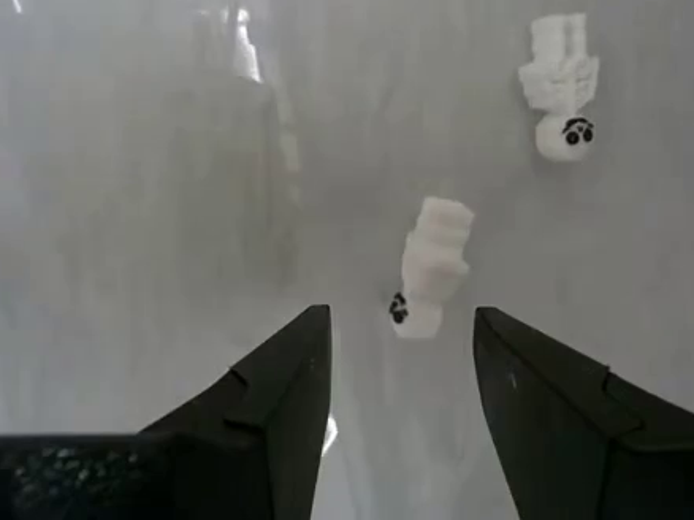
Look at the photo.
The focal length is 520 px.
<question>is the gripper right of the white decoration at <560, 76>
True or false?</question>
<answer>False.</answer>
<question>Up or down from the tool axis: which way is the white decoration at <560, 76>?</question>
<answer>Up.</answer>
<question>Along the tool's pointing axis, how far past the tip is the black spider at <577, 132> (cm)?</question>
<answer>~3 cm.</answer>
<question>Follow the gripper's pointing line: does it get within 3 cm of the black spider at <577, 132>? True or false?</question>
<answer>False.</answer>
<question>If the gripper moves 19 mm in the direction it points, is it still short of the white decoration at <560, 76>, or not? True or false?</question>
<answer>True.</answer>
